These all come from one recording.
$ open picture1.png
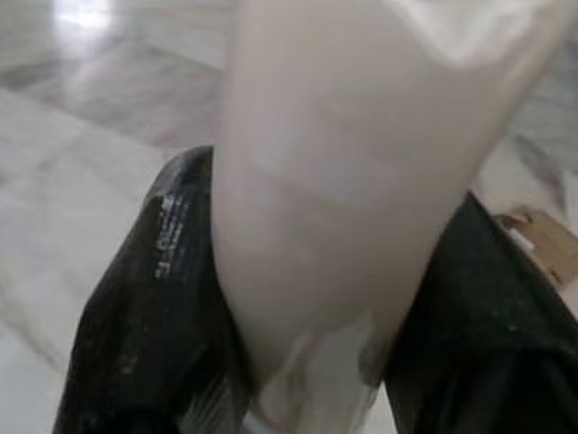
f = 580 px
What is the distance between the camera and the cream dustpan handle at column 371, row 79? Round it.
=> Approximately 7 centimetres
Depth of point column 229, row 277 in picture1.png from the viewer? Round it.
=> Approximately 6 centimetres
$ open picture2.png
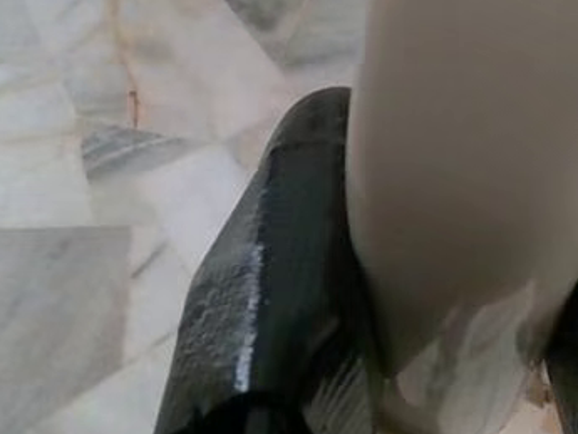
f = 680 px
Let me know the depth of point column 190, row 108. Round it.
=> Approximately 106 centimetres
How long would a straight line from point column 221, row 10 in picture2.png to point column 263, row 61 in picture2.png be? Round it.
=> Approximately 15 centimetres
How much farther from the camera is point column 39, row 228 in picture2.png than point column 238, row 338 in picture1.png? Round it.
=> 90 centimetres
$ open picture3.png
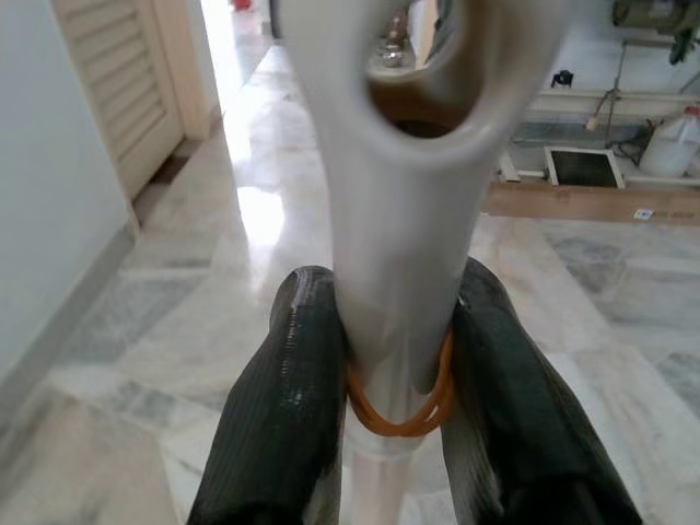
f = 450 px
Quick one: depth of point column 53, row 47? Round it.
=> Approximately 94 centimetres
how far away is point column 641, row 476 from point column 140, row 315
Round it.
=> Approximately 111 centimetres
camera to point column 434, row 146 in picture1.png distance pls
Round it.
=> Approximately 7 centimetres
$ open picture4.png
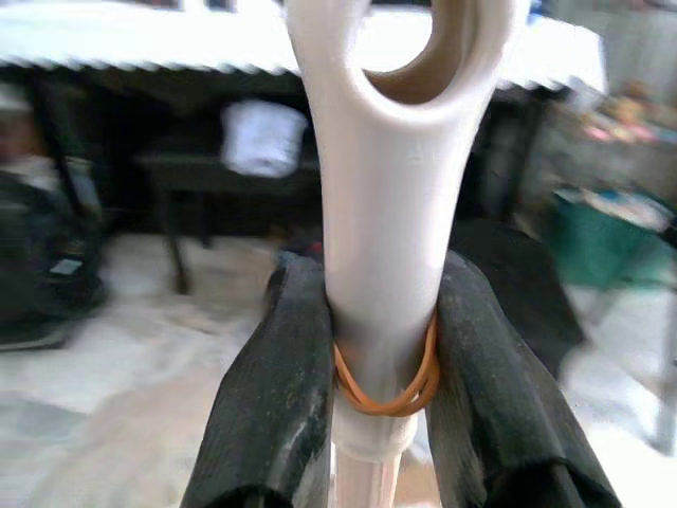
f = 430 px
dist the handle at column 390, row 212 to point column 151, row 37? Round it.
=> Approximately 108 centimetres
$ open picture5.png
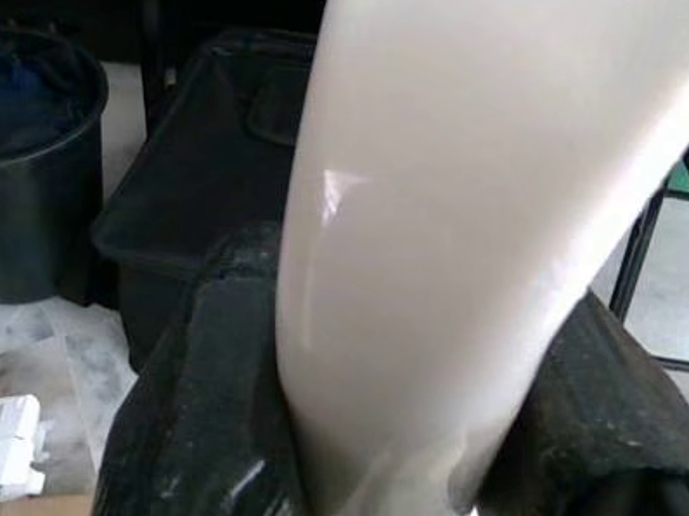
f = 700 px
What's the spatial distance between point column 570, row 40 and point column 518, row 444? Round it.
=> Approximately 4 centimetres
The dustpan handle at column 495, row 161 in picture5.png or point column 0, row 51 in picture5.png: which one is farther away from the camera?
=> Point column 0, row 51 in picture5.png
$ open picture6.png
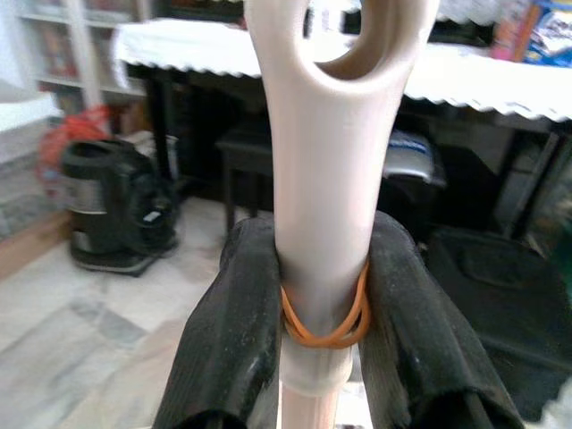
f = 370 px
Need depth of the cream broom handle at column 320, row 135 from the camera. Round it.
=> Approximately 6 centimetres
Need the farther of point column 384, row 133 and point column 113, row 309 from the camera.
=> Point column 113, row 309
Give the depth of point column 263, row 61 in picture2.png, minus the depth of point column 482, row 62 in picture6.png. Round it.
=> 17 centimetres
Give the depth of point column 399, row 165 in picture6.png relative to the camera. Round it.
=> Approximately 98 centimetres
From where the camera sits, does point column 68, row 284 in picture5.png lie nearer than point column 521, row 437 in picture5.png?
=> No
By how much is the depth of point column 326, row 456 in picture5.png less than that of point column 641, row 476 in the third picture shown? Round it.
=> 75 centimetres
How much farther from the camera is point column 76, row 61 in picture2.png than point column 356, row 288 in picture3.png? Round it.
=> 106 centimetres
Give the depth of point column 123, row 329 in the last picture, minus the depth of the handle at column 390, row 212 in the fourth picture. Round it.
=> 96 centimetres
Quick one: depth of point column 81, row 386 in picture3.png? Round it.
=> Approximately 93 centimetres
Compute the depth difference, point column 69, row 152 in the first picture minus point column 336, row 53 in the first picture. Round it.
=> Approximately 101 centimetres
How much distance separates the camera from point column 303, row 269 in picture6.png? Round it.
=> Approximately 7 centimetres
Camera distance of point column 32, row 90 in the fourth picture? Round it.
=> Approximately 104 centimetres
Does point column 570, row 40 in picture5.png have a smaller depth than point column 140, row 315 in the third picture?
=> Yes
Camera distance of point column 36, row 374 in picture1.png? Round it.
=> Approximately 81 centimetres
